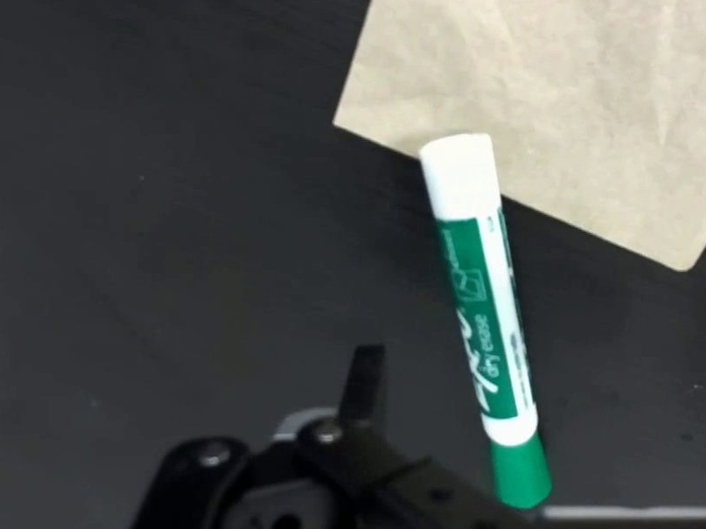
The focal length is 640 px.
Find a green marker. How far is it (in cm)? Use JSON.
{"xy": [456, 157], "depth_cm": 15.7}
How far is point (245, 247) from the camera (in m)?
0.190
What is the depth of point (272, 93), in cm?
16.9
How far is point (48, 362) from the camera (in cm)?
21.3
